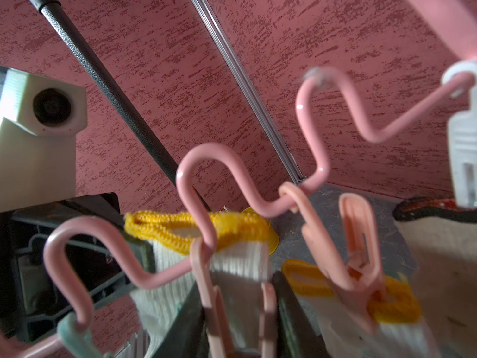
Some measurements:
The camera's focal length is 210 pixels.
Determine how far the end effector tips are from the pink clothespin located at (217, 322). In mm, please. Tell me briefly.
Something like 22 mm.

